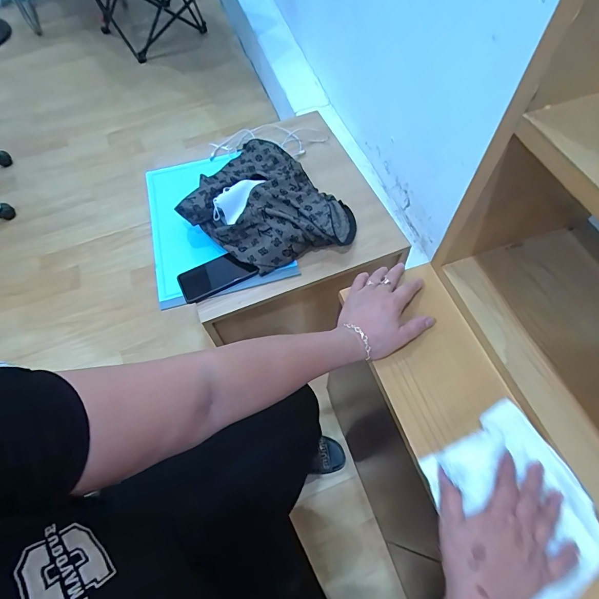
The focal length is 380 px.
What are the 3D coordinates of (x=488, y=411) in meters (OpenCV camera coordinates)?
(0.223, 0.132, 0.445)

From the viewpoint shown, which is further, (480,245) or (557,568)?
(480,245)

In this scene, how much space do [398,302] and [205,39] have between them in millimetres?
2159

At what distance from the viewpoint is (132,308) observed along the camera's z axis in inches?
48.10

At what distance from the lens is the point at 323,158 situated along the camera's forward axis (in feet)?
3.251

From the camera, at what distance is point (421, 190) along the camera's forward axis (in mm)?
1086

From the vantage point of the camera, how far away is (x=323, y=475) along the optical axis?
959 mm

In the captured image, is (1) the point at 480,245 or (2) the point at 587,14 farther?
(1) the point at 480,245

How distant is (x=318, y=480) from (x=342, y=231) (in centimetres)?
62.3

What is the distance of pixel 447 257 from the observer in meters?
0.522

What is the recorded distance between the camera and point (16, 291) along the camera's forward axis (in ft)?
4.167

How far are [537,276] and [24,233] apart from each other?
155.4 centimetres

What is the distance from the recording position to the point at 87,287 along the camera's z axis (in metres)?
1.259

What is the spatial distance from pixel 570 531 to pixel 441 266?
1.076 feet

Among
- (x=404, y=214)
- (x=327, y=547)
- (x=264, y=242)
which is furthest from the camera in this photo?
(x=404, y=214)

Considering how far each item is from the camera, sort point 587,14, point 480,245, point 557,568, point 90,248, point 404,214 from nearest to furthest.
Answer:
point 587,14 < point 557,568 < point 480,245 < point 404,214 < point 90,248

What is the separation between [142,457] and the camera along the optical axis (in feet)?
0.877

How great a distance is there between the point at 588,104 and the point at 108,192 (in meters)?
1.472

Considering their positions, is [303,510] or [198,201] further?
[303,510]

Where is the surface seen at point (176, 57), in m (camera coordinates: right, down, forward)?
(-0.619, -1.222, 1.903)

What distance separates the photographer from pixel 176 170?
0.950m

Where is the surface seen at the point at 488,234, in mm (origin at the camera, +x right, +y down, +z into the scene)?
(251, -87, 502)

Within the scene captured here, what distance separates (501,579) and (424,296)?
0.321m
